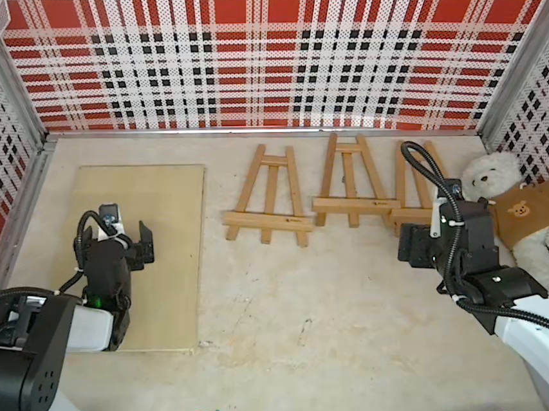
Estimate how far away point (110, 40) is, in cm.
106.6
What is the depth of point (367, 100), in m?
1.228
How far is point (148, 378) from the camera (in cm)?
84.3
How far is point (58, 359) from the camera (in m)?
0.497
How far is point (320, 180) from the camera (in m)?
1.135
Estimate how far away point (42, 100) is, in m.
1.190
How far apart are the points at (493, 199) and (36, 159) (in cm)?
111.0
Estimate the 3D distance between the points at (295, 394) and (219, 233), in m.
0.364
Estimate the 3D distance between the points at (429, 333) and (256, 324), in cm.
33.2
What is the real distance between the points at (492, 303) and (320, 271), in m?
0.450
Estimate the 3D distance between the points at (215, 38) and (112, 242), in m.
0.544
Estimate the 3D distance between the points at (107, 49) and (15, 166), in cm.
38.0
